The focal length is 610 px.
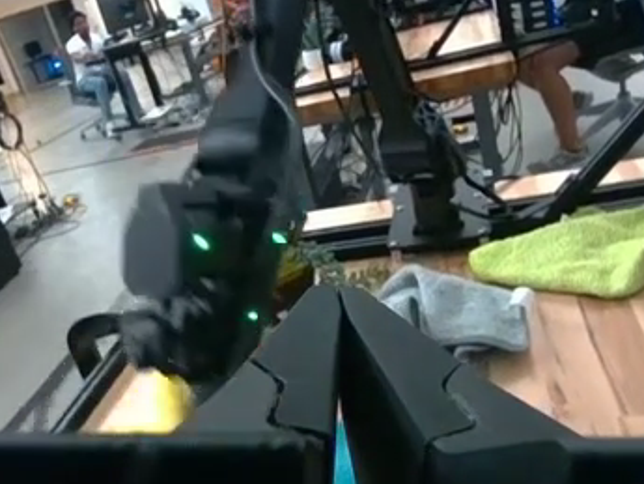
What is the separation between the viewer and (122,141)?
587.1 cm

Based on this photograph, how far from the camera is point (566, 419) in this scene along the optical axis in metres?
0.495

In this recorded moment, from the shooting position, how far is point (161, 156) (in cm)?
528.2

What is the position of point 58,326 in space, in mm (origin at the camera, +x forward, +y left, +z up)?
(2965, 1313, -417)

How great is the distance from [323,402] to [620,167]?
88.8 centimetres

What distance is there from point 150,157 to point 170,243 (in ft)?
17.000

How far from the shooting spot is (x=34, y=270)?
375.7cm

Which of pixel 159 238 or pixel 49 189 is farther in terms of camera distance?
pixel 49 189

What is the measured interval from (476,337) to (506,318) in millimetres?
41

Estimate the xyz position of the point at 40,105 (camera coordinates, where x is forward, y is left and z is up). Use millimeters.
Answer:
(5177, 2505, 1209)

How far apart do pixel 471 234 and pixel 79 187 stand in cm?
485.0

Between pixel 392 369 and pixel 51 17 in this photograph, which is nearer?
pixel 392 369

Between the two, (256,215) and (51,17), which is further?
(51,17)

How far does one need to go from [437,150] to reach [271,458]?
0.745 metres

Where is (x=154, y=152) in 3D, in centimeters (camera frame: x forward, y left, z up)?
(545.9, 154.9, 82.6)

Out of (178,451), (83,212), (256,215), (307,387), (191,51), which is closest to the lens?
(178,451)

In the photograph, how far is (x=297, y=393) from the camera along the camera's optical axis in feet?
0.220

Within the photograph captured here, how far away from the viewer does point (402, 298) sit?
599 mm

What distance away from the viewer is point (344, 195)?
2.303m

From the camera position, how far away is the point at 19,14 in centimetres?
487.6

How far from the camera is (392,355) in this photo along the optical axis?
3.05 inches

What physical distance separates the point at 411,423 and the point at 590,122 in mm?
3320

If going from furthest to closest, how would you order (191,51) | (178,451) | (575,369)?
(191,51), (575,369), (178,451)
